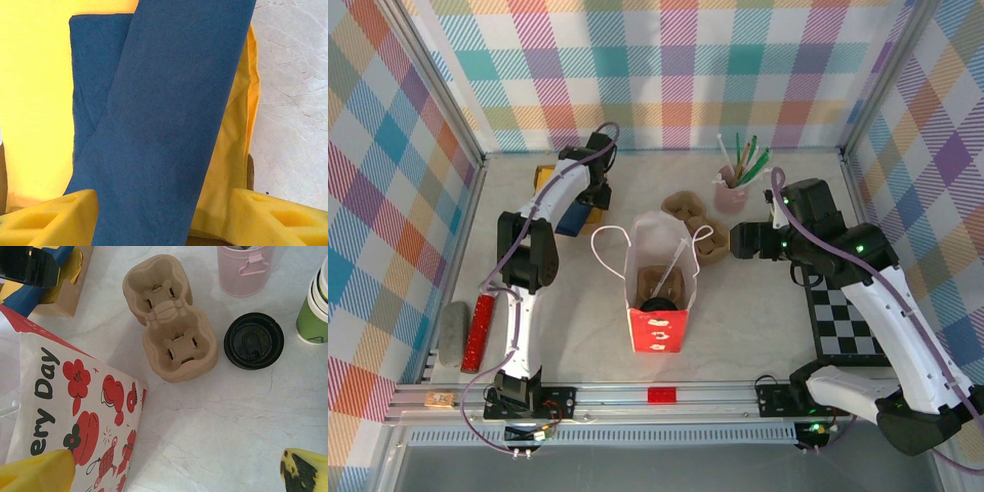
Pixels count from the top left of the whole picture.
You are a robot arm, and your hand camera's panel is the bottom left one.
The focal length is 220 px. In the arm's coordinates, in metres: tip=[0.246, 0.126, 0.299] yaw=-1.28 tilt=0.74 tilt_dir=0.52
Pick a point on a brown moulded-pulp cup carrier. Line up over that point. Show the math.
Brown moulded-pulp cup carrier: pixel (168, 317)
Going straight down, the gripper lands at: (212, 442)
Gap right in the picture ≈ -0.053 m
Gap up in the picture ≈ 0.190 m
Picture right, in the arm's axes = (cos(yaw), sin(yaw)) = (cos(-1.28), sin(-1.28)) = (0.287, -0.958)
Picture up, in the arm's axes = (-sin(yaw), cos(yaw)) = (0.958, 0.287)
Move = gap right · picture right + gap up · picture up = -0.053 · (0.287, -0.958) + 0.190 · (0.958, 0.287) = (0.167, 0.105) m
Target = tip + move = (0.246, 0.126) + (0.167, 0.105) = (0.413, 0.231) m
Length of the move = √(0.167² + 0.105²) = 0.197 m
Already lined up (within 0.02 m)? 0.197 ≥ 0.02, so no
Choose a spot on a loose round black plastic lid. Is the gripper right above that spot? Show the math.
Loose round black plastic lid: pixel (253, 340)
Going straight down, the gripper lands at: (212, 442)
Gap right in the picture ≈ 0.079 m
Gap up in the picture ≈ 0.162 m
Picture right, in the arm's axes = (cos(yaw), sin(yaw)) = (cos(-1.28), sin(-1.28)) = (0.287, -0.958)
Picture up, in the arm's axes = (-sin(yaw), cos(yaw)) = (0.958, 0.287)
Move = gap right · picture right + gap up · picture up = 0.079 · (0.287, -0.958) + 0.162 · (0.958, 0.287) = (0.178, -0.029) m
Target = tip + move = (0.246, 0.126) + (0.178, -0.029) = (0.424, 0.097) m
Length of the move = √(0.178² + (-0.029)²) = 0.180 m
Lined up (within 0.02 m)? 0.180 ≥ 0.02, so no
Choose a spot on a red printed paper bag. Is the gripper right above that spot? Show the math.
Red printed paper bag: pixel (82, 406)
Going straight down, the gripper lands at: (212, 442)
Gap right in the picture ≈ -0.117 m
Gap up in the picture ≈ 0.041 m
Picture right, in the arm's axes = (cos(yaw), sin(yaw)) = (cos(-1.28), sin(-1.28)) = (0.287, -0.958)
Picture up, in the arm's axes = (-sin(yaw), cos(yaw)) = (0.958, 0.287)
Move = gap right · picture right + gap up · picture up = -0.117 · (0.287, -0.958) + 0.041 · (0.958, 0.287) = (0.006, 0.124) m
Target = tip + move = (0.246, 0.126) + (0.006, 0.124) = (0.252, 0.250) m
Length of the move = √(0.006² + 0.124²) = 0.124 m
Lined up (within 0.02 m)? 0.124 ≥ 0.02, so no
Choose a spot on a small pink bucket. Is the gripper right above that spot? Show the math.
Small pink bucket: pixel (245, 268)
Going straight down, the gripper lands at: (212, 442)
Gap right in the picture ≈ 0.069 m
Gap up in the picture ≈ 0.258 m
Picture right, in the arm's axes = (cos(yaw), sin(yaw)) = (cos(-1.28), sin(-1.28)) = (0.287, -0.958)
Picture up, in the arm's axes = (-sin(yaw), cos(yaw)) = (0.958, 0.287)
Move = gap right · picture right + gap up · picture up = 0.069 · (0.287, -0.958) + 0.258 · (0.958, 0.287) = (0.267, 0.008) m
Target = tip + move = (0.246, 0.126) + (0.267, 0.008) = (0.513, 0.134) m
Length of the move = √(0.267² + 0.008²) = 0.267 m
Lined up (within 0.02 m)? 0.267 ≥ 0.02, so no
